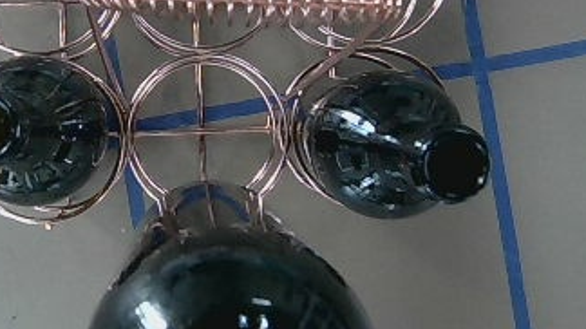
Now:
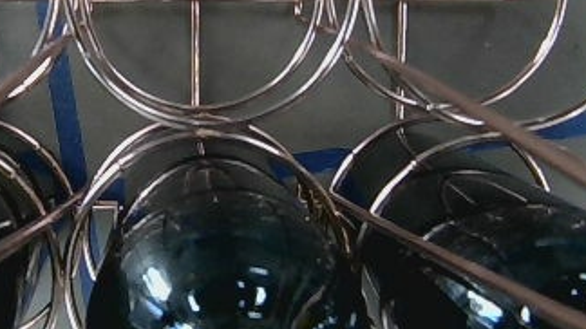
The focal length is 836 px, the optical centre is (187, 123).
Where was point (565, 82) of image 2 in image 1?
[438, 43]
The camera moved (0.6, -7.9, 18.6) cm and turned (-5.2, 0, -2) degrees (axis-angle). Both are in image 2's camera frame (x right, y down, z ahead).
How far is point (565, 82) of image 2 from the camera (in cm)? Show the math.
In image 1: (438, 43)
Lens distortion: small
Without the rotation = (438, 43) rotated by (5.2, 0, 2) degrees = (445, -25)
Parallax in x = 445 - 565 = -120 px
Pixels from centre = 445 - 187 = 258 px
Depth = (focal length * move right - pixels from centre * move ahead) / parallax = (836 * 0.6 - 258 * 18.6) / (-120) = (501.6 - 4798.8) / (-120) = -4297.2 / (-120) = 35.8 cm
